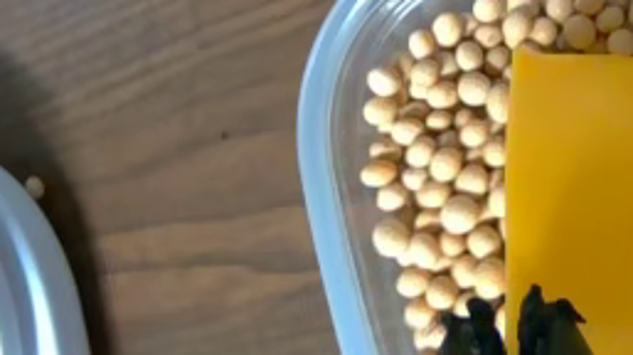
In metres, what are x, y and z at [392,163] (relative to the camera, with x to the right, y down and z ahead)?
(0.016, -0.003, 0.164)

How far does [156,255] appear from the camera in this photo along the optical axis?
29.5 centimetres

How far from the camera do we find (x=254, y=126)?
0.877ft

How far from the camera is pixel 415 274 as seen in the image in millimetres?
164

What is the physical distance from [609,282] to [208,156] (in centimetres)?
19.0

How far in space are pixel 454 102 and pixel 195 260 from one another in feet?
0.482

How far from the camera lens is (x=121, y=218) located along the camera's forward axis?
0.305m

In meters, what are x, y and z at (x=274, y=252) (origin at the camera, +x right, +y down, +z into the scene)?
(-0.012, 0.023, 0.266)

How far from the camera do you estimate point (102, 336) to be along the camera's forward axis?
31.3 cm

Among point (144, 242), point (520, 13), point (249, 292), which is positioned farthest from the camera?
point (144, 242)

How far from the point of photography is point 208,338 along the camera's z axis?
0.284 m

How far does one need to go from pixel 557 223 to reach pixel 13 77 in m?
0.274

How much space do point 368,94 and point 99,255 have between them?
175 mm

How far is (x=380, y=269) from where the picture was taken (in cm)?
16.5

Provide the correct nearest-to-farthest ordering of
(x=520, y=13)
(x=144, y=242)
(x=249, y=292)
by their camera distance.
(x=520, y=13)
(x=249, y=292)
(x=144, y=242)

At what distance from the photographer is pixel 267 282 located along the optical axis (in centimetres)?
26.8

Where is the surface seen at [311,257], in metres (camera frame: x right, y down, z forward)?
(0.000, 0.024, 0.257)

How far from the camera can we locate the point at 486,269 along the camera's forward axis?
0.516ft

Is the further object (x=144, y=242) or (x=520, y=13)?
(x=144, y=242)

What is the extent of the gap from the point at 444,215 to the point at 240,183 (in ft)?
0.403

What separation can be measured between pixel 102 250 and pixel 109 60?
68 millimetres

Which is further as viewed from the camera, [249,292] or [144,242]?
[144,242]
